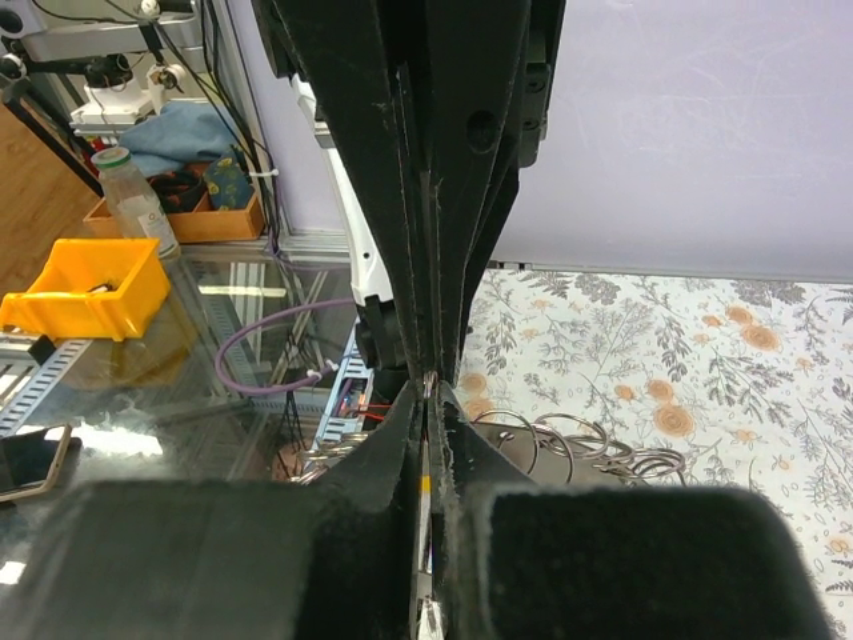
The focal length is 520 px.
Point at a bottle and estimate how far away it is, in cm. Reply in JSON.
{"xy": [131, 199], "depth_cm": 70.7}
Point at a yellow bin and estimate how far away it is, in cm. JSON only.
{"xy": [67, 303], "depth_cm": 61.8}
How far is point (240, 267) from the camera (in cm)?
77.2
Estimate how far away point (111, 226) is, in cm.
77.2
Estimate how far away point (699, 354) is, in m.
0.600
